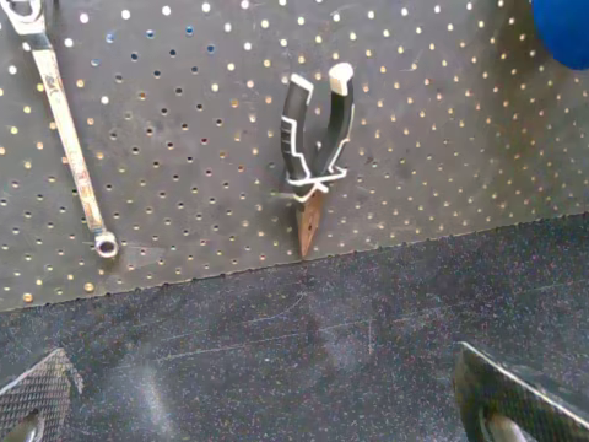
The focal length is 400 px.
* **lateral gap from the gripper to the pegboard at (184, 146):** left 7 centimetres
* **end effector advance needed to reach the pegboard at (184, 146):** 24 centimetres
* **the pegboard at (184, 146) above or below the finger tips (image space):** above
